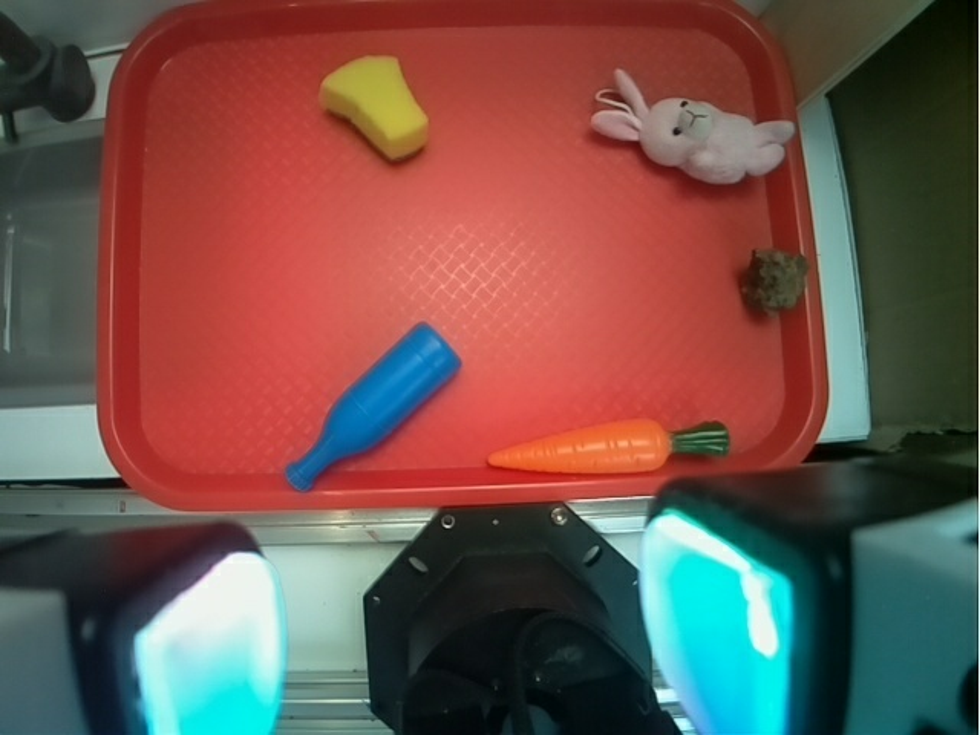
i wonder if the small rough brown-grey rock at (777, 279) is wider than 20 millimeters yes
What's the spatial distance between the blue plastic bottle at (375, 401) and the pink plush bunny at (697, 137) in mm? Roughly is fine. 231 millimeters
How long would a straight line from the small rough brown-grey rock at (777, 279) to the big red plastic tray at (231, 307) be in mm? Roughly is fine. 307 millimeters
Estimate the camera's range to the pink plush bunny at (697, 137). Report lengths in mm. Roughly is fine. 276 millimeters
